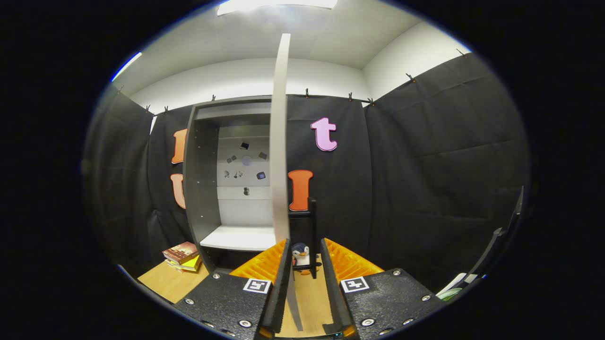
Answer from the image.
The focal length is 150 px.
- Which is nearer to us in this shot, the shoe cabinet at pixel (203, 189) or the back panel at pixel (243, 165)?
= shoe cabinet
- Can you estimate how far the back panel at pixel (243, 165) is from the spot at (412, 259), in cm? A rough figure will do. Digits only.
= 119
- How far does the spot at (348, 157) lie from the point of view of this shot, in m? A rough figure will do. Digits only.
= 1.05
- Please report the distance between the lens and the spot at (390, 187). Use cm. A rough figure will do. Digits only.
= 92
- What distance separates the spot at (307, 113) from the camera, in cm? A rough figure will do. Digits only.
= 104
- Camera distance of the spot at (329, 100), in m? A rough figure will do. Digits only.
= 1.07
